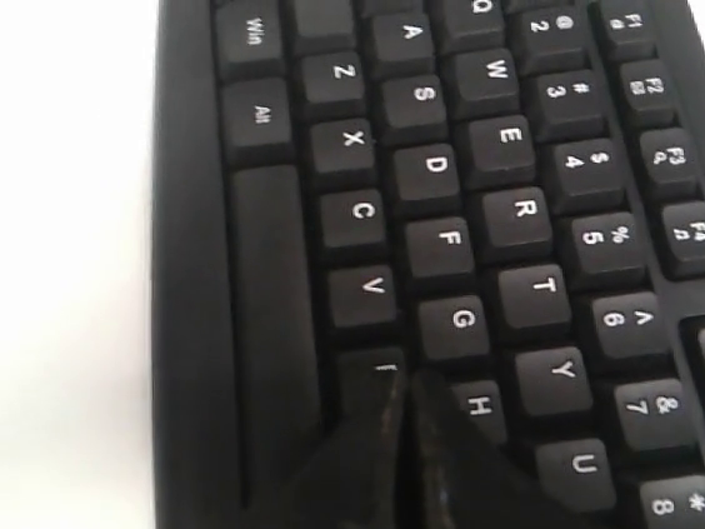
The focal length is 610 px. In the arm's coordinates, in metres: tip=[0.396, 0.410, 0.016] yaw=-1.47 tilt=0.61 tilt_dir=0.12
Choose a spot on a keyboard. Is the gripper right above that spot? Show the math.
Keyboard: pixel (501, 136)
Where the gripper would land: (406, 445)
Gap right in the picture ≈ 0.022 m
Gap up in the picture ≈ 0.072 m
Picture right, in the arm's axes = (cos(yaw), sin(yaw)) = (cos(-1.47), sin(-1.47)) = (0.101, -0.995)
Picture up, in the arm's axes = (-sin(yaw), cos(yaw)) = (0.995, 0.101)
Move = gap right × picture right + gap up × picture up = 0.022 × (0.101, -0.995) + 0.072 × (0.995, 0.101) = (0.074, -0.015) m
Target = tip + move = (0.396, 0.410) + (0.074, -0.015) = (0.470, 0.395) m
Length of the move = √(0.074² + (-0.015)²) = 0.076 m
Lined up (within 0.02 m)? 0.076 ≥ 0.02, so no
